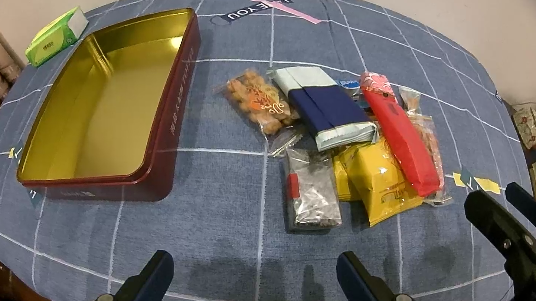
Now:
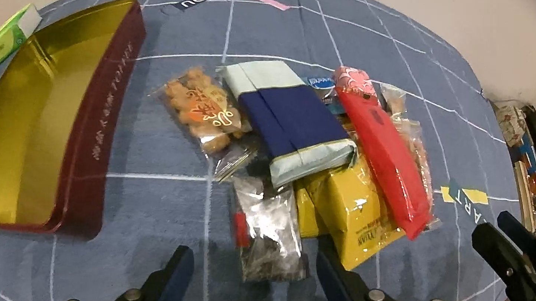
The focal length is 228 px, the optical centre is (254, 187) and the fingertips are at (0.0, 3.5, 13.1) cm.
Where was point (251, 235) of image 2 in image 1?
[301, 190]
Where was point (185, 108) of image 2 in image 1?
[246, 99]
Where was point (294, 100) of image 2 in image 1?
[330, 95]
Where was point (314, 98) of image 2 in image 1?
[345, 94]
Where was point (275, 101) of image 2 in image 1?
[316, 95]
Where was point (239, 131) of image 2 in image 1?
[289, 118]
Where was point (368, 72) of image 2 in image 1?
[388, 77]
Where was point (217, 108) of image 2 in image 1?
[272, 100]
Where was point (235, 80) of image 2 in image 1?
[284, 80]
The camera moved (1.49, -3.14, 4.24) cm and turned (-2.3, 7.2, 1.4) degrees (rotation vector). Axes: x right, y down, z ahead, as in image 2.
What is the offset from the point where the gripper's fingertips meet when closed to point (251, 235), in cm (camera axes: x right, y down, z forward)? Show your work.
Match in image 1: (301, 190)
Lens distortion: small
With the camera's turn undone = (301, 190) rotated by (2.3, -7.2, -1.4) degrees = (272, 180)
Shift in y = 180 - 235 = -55 px
Pixels from centre = 180 - 187 = -7 px
Depth = (focal length · move down - pixels from centre · move ahead) / shift = (228 · (-3.14) - (-7) · 4.24) / (-55) = (-715.92 - (-29.68)) / (-55) = -686.24 / (-55) = 12.5 cm
Right of the camera = (x - centre x) · depth / focal length = (251 - 254) · 12.5 / 228 = -0.2 cm
Down from the camera = (y - centre y) · depth / focal length = (235 - 187) · 12.5 / 228 = 2.6 cm
From the fingertips = (right, down, depth) - fingertips = (-0.2, 2.6, 12.5) - (0.0, 3.5, 13.1) = (-0.2, -0.9, -0.6) cm
Would closing now pinch that exact spot? yes
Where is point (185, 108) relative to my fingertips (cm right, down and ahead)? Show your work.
Match in image 1: (246, 99)
Lens distortion: too large to triangulate
Estimated depth ≈ 14.9 cm
Right of the camera ≈ -4.9 cm
Down from the camera ≈ -5.6 cm
From the fingertips = (right, down, depth) - fingertips = (-4.9, -5.6, 14.9) - (0.0, 3.5, 13.1) = (-4.9, -9.1, 1.8) cm
Would closing now pinch that exact spot? no
